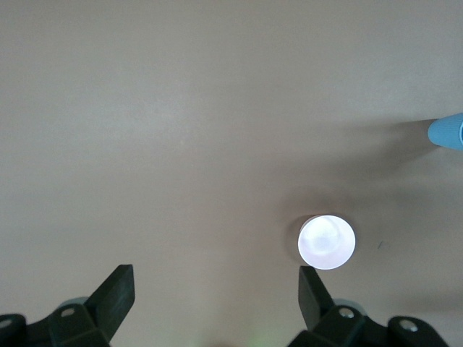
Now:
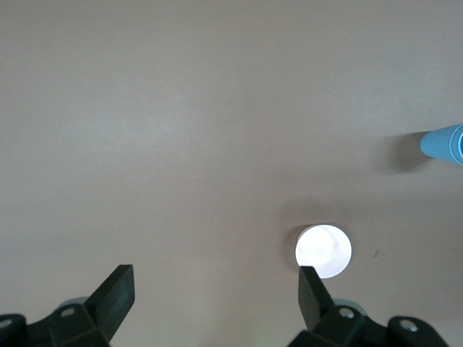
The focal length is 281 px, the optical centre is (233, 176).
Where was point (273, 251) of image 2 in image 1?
[275, 242]
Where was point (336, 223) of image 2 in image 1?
[340, 213]
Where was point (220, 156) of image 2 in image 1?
[221, 145]
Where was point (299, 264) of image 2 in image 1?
[302, 256]
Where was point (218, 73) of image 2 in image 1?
[218, 58]
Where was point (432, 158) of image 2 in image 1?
[439, 147]
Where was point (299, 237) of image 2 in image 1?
[302, 228]
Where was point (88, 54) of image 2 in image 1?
[83, 38]
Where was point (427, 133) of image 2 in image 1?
[435, 120]
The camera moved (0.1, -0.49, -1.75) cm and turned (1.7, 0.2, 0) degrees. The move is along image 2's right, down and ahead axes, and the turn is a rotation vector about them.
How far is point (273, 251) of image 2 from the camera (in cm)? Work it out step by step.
Match in image 1: (275, 242)
Lens distortion: small
Without the rotation = (275, 242) rotated by (-1.7, -0.2, 0) degrees = (274, 251)
Parallax in x = 274 − 273 = 1 px, too small to triangulate
Depth ≈ 63.9 cm
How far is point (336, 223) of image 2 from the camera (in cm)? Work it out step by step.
Match in image 1: (340, 213)
Lens distortion: small
Without the rotation = (340, 213) rotated by (-1.7, -0.2, 0) degrees = (339, 221)
Parallax in x = 339 − 336 = 3 px, too small to triangulate
Depth ≈ 62.8 cm
